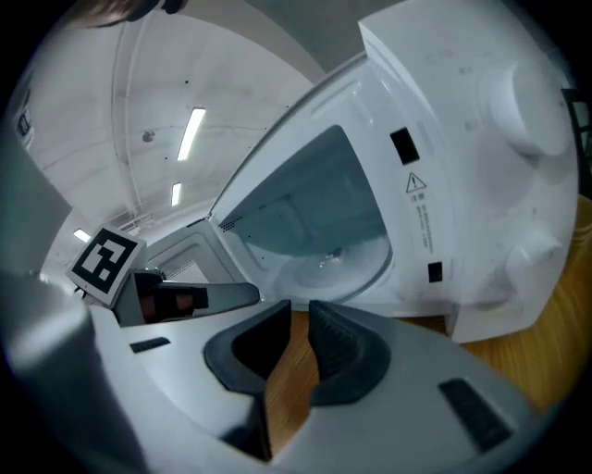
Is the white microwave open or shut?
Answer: Open
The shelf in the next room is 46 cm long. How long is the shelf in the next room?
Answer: 46 cm
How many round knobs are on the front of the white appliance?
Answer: Two
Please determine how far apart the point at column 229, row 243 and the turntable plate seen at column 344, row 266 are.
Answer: Straight line: 22.9 cm.
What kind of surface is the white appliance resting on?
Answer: It is resting on a brown wood-look surface.
